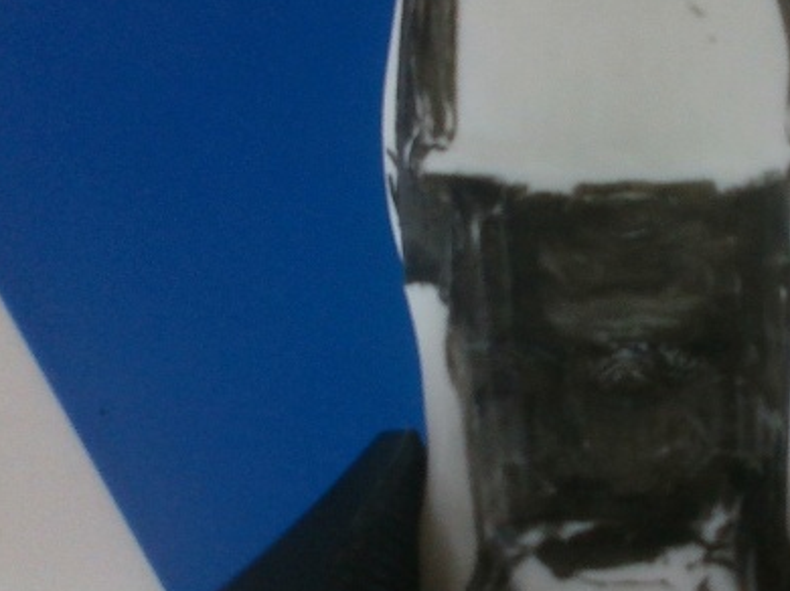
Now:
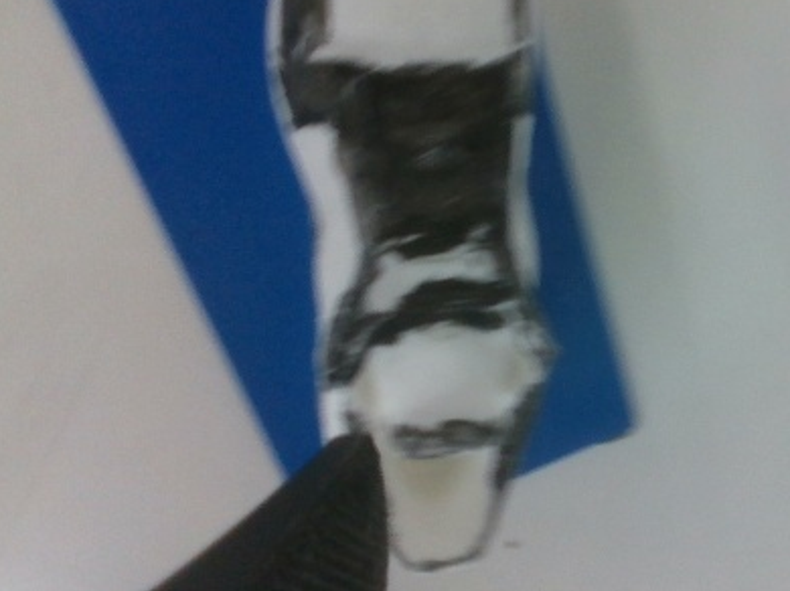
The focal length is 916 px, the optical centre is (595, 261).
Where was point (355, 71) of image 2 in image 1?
moved
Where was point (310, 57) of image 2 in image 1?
moved
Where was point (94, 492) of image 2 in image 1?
out of view
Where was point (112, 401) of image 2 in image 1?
out of view
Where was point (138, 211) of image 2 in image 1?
[51, 400]
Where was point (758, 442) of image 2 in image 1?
out of view
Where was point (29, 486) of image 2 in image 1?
out of view
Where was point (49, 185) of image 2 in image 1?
out of view
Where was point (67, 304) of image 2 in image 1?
out of view
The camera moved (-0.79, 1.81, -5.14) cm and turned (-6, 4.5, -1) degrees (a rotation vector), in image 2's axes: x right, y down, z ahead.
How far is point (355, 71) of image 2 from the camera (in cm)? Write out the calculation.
In image 1: it moved, so can't triangulate
Depth ≈ 17.5 cm
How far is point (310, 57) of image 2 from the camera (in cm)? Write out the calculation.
In image 1: it moved, so can't triangulate
Depth ≈ 17.5 cm
